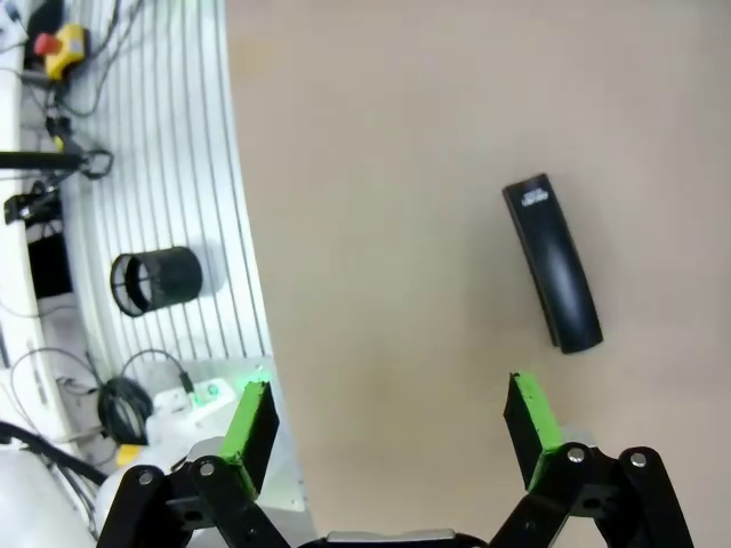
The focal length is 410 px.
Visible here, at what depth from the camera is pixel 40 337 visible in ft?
1.803

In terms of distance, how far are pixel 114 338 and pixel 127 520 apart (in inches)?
25.15

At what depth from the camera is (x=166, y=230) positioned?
537 mm

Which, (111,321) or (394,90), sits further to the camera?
(111,321)

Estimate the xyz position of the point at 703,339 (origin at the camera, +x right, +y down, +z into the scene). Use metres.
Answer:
(0.257, 0.044, 0.241)

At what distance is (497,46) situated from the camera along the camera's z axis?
25.6cm

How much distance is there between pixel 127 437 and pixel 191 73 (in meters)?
0.576

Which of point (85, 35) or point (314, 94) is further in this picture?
point (85, 35)

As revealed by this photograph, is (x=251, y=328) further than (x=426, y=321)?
Yes

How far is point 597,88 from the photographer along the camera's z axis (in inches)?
9.46

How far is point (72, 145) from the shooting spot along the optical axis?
566 mm

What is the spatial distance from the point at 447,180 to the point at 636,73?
0.169 meters

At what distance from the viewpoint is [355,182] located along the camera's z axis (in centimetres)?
30.5

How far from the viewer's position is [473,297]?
11.51 inches

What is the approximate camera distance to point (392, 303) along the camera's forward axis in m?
0.311

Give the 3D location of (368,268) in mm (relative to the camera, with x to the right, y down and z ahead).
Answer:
(2, -10, 313)

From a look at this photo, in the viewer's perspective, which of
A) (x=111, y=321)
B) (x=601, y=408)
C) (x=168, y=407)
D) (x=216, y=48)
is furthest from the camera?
(x=111, y=321)

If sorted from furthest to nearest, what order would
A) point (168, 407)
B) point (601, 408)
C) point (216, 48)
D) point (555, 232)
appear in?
point (168, 407) > point (216, 48) > point (601, 408) > point (555, 232)

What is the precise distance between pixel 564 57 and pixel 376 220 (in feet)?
0.615

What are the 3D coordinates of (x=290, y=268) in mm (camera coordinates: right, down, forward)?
(-60, -11, 332)

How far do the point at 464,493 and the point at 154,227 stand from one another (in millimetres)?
518

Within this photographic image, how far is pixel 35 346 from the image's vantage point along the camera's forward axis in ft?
1.767

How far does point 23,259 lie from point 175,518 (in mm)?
693
